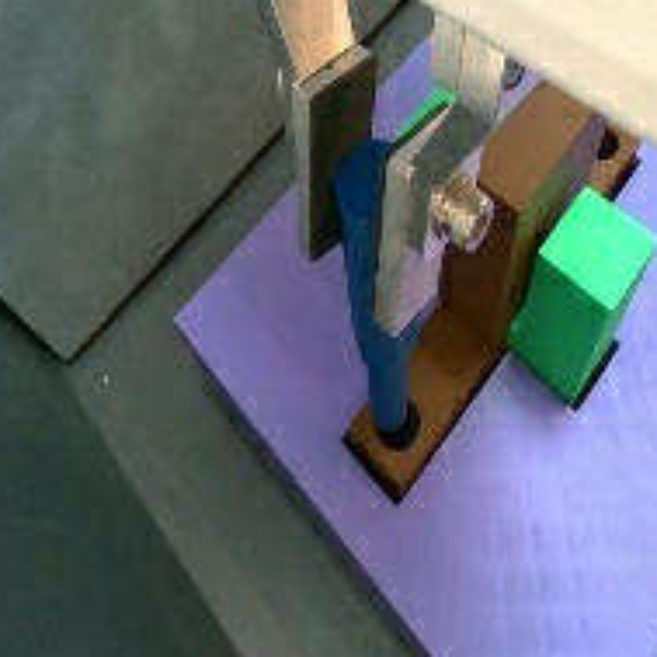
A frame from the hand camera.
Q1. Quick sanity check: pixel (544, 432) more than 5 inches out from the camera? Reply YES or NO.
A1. YES

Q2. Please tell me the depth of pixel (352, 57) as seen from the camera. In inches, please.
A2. 5.4

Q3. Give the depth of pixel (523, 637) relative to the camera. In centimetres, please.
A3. 19.7

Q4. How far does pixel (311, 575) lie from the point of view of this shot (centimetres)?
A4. 26.8

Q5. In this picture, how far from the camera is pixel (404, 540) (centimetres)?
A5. 21.8

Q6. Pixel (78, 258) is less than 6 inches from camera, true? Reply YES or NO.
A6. NO

